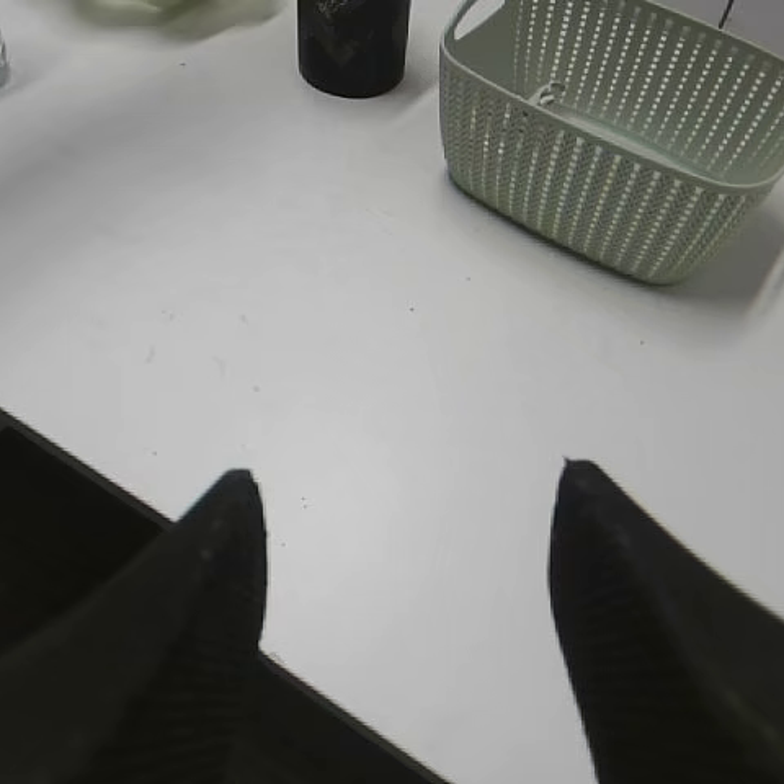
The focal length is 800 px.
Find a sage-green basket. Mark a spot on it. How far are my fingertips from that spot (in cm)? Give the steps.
Where the fingertips would meet: at (413, 529), depth: about 12.1 cm
Sage-green basket: at (629, 157), depth: about 40.2 cm
Ahead = object depth - fingertip depth = 40.2 - 12.1 = 28.1 cm
Right of the fingertips: about 10.5 cm
Down from the fingertips: about -12.7 cm
Total distance = sqrt(ahead^2 + right^2 + down^2) = sqrt(28.1^2 + 10.5^2 + (-12.7)^2) = 32.6 cm
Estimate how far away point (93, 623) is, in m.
0.08
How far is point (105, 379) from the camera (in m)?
0.39
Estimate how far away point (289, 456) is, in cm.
37.6
